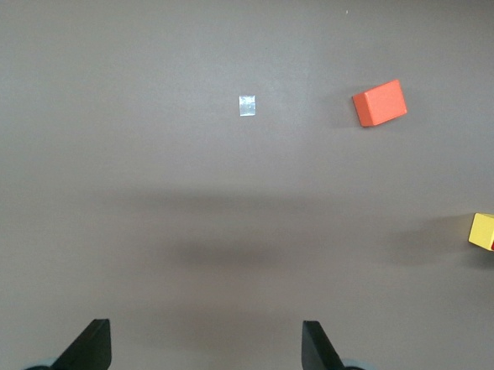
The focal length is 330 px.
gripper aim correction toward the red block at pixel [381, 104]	225 mm right / 177 mm up
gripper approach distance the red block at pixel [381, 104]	307 mm
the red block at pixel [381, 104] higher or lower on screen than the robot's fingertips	higher
